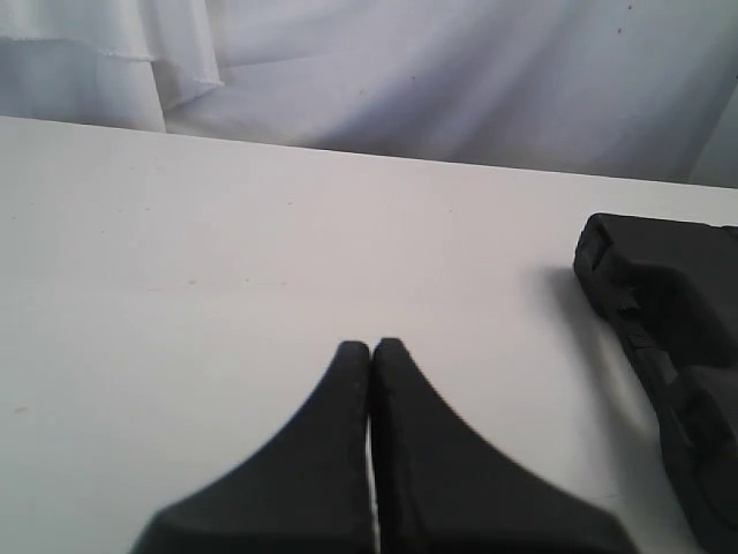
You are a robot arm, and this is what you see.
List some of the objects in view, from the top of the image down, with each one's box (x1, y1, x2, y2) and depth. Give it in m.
white curtain: [0, 0, 738, 186]; 0.862 m
black plastic object: [574, 214, 738, 554]; 0.404 m

